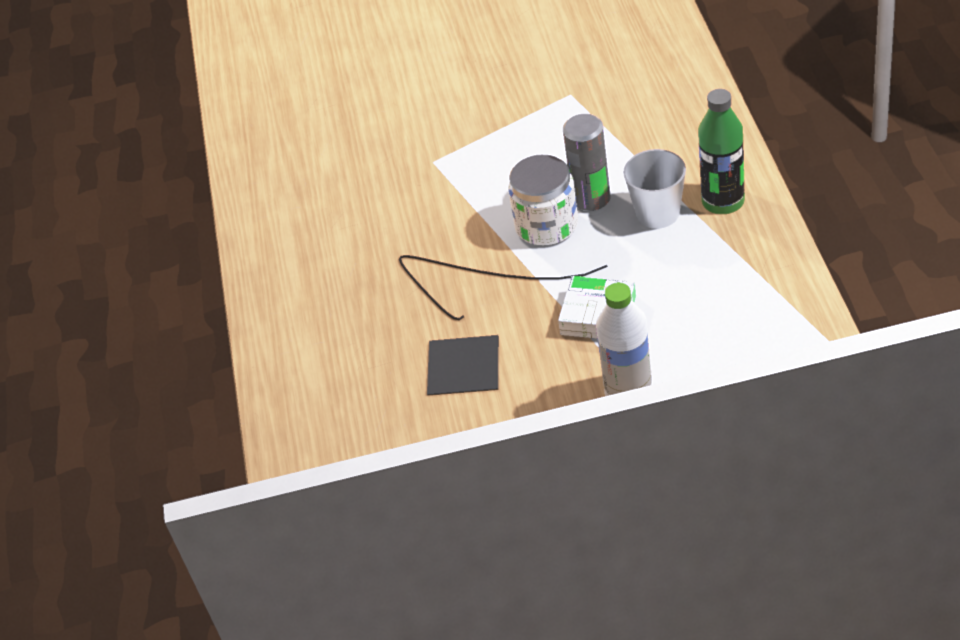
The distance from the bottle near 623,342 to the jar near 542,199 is 0.30 metres.
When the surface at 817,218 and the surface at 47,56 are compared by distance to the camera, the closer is the surface at 817,218.
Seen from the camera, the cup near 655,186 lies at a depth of 2.17 metres.
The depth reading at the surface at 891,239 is 2.91 metres.
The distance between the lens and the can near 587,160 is 2.12 metres.
